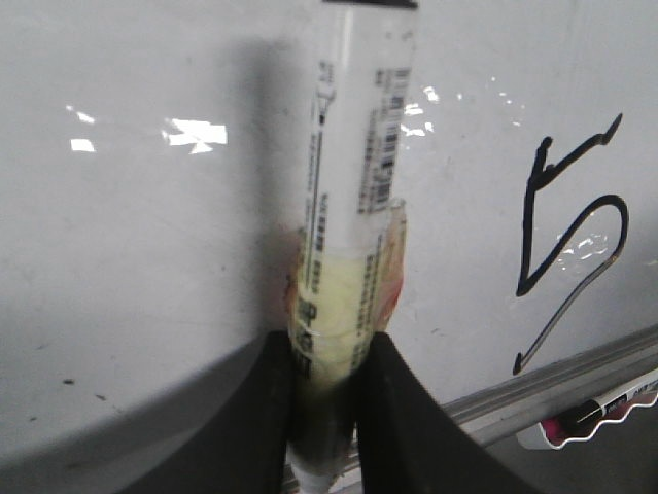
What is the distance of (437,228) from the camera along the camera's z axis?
14.5 cm

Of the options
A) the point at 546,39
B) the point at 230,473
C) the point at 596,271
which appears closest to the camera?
the point at 230,473

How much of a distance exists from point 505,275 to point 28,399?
0.134 metres

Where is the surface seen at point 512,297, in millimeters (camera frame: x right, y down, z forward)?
(61, 17, 171)

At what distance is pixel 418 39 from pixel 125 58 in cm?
6.8

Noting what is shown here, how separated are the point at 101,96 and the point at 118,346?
5.2 cm

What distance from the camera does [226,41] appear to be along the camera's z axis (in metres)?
0.101

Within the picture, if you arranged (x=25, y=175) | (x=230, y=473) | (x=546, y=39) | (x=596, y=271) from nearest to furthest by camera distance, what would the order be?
(x=230, y=473)
(x=25, y=175)
(x=546, y=39)
(x=596, y=271)

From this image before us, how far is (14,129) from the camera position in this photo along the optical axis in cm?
8.9

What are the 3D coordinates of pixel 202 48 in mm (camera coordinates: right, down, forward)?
(-25, -39, 99)

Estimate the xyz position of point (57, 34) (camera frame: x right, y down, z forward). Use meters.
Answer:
(-0.047, -0.037, 0.088)

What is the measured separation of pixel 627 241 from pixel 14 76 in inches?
7.93

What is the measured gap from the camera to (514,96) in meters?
0.143

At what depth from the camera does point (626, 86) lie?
0.167 m

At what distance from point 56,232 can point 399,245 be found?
7.8 cm

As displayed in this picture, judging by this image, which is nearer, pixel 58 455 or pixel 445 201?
pixel 58 455

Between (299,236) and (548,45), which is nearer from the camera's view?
(299,236)

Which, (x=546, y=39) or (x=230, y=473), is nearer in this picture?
(x=230, y=473)

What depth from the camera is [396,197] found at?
5.27 inches

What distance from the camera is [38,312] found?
0.330 feet

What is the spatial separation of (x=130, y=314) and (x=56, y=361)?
0.016 metres

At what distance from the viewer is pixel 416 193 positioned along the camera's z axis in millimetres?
137

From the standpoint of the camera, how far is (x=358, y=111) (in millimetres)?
78
